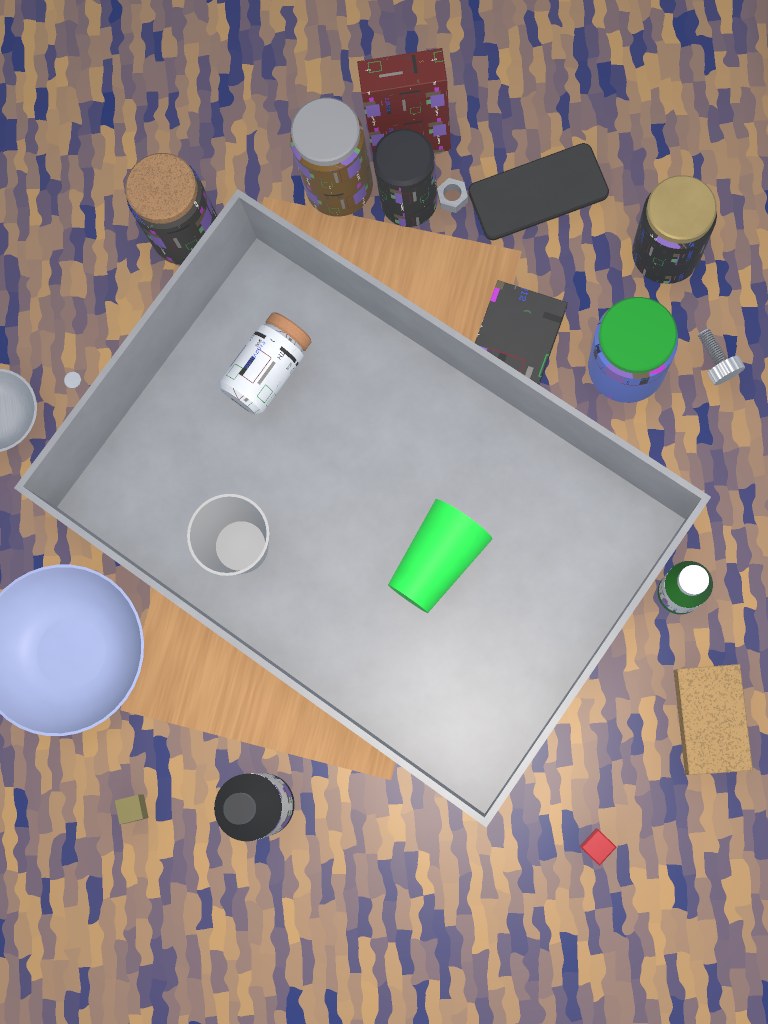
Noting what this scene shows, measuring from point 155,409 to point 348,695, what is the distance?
394mm

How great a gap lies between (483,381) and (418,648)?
0.30 m

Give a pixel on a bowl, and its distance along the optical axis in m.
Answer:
(66, 650), 1.533 m

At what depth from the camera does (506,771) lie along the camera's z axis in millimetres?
1476

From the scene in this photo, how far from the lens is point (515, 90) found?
1.62 metres

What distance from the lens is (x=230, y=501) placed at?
1.49 metres

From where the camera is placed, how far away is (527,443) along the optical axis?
1539 millimetres

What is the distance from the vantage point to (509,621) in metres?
1.50

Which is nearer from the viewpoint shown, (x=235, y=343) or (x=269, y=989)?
(x=269, y=989)

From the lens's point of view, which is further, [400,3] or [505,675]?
[400,3]

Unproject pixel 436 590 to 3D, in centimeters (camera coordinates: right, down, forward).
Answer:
(5.5, 8.3, 146.0)

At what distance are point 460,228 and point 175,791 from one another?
2.332 feet

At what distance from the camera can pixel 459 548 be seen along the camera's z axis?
4.776ft

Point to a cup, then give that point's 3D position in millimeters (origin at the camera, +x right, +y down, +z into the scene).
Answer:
[438, 555], at (57, 46, 1454)

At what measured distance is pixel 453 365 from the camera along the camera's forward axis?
61.20 inches

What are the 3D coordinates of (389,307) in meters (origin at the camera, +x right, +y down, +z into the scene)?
(0.006, -0.223, 1.505)

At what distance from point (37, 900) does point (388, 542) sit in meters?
0.54

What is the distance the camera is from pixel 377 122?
1520 millimetres

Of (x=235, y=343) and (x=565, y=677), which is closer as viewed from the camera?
(x=565, y=677)
